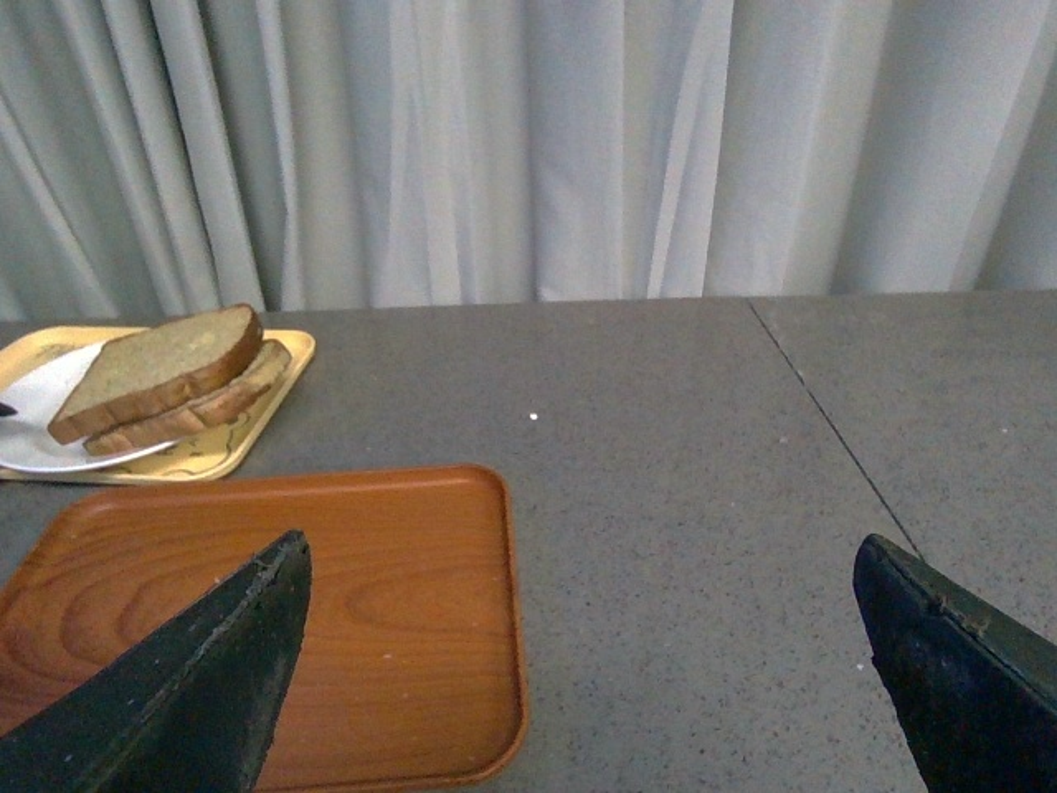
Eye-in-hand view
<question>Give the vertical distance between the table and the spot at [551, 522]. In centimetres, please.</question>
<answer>Its height is 0 cm.</answer>
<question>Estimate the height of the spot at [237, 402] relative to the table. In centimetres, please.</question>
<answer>Its height is 5 cm.</answer>
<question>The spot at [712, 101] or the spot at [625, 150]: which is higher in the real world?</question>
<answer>It's the spot at [712, 101].</answer>
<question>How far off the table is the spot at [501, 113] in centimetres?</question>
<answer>Its height is 20 cm.</answer>
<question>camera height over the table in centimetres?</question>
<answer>It's 31 cm up.</answer>
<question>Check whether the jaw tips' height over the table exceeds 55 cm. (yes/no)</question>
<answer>No</answer>
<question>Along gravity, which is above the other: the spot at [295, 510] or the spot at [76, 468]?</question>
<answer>The spot at [76, 468] is higher.</answer>
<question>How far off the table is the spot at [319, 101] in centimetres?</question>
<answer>It's 21 cm up.</answer>
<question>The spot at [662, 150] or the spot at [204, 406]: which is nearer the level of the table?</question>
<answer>It's the spot at [204, 406].</answer>
